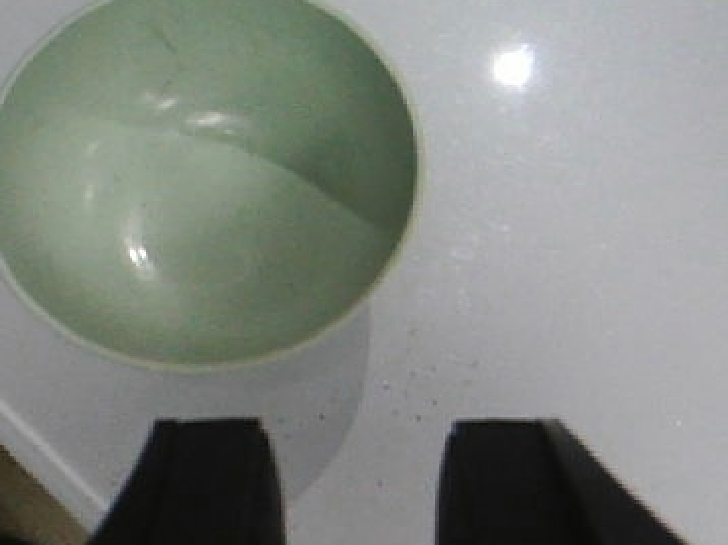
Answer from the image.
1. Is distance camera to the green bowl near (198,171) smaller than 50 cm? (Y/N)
Y.
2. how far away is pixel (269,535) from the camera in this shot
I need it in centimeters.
About 10.1 cm.
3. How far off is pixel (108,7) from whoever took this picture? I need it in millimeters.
About 310 mm.
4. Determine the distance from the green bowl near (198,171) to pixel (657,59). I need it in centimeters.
About 18.2 cm.
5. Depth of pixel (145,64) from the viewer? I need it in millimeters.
About 332 mm.
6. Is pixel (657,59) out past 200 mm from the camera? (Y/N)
Y.
